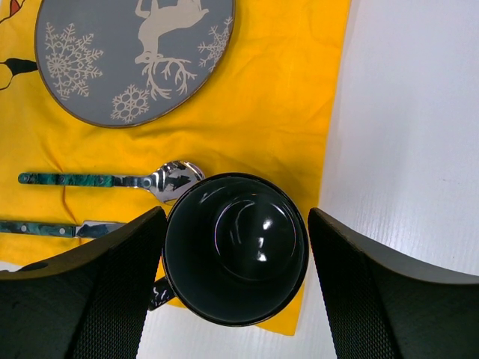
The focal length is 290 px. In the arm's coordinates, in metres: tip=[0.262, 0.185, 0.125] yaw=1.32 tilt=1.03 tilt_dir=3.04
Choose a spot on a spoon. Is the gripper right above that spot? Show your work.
Spoon: pixel (170, 181)
Going straight down, the gripper lands at: (264, 216)
Error right in the picture ≈ -0.083 m
Error up in the picture ≈ 0.030 m
Picture right, in the arm's axes = (cos(yaw), sin(yaw)) = (cos(1.32), sin(1.32)) = (0.248, 0.969)
Picture up, in the arm's axes = (-sin(yaw), cos(yaw)) = (-0.969, 0.248)
Move = error right * picture right + error up * picture up = -0.083 * (0.248, 0.969) + 0.030 * (-0.969, 0.248) = (-0.050, -0.073) m
New position = tip + move = (0.262, 0.185) + (-0.050, -0.073) = (0.212, 0.112) m
Distance to move = sqrt((-0.050)^2 + (-0.073)^2) = 0.088 m
Lined up (within 0.02 m)? 0.088 >= 0.02, so no
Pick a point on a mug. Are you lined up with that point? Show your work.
Mug: pixel (235, 253)
Going straight down, the gripper lands at: (264, 216)
Error right in the picture ≈ -0.025 m
Error up in the picture ≈ -0.031 m
Picture right, in the arm's axes = (cos(yaw), sin(yaw)) = (cos(1.32), sin(1.32)) = (0.248, 0.969)
Picture up, in the arm's axes = (-sin(yaw), cos(yaw)) = (-0.969, 0.248)
Move = error right * picture right + error up * picture up = -0.025 * (0.248, 0.969) + (-0.031) * (-0.969, 0.248) = (0.024, -0.032) m
New position = tip + move = (0.262, 0.185) + (0.024, -0.032) = (0.286, 0.153) m
Distance to move = sqrt(0.024^2 + (-0.032)^2) = 0.040 m
Lined up (within 0.02 m)? 0.040 >= 0.02, so no
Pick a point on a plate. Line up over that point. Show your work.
Plate: pixel (120, 63)
Going straight down, the gripper lands at: (264, 216)
Error right in the picture ≈ -0.144 m
Error up in the picture ≈ 0.151 m
Picture right, in the arm's axes = (cos(yaw), sin(yaw)) = (cos(1.32), sin(1.32)) = (0.248, 0.969)
Picture up, in the arm's axes = (-sin(yaw), cos(yaw)) = (-0.969, 0.248)
Move = error right * picture right + error up * picture up = -0.144 * (0.248, 0.969) + 0.151 * (-0.969, 0.248) = (-0.182, -0.102) m
New position = tip + move = (0.262, 0.185) + (-0.182, -0.102) = (0.080, 0.083) m
Distance to move = sqrt((-0.182)^2 + (-0.102)^2) = 0.209 m
Lined up already (within 0.02 m)? 0.209 >= 0.02, so no
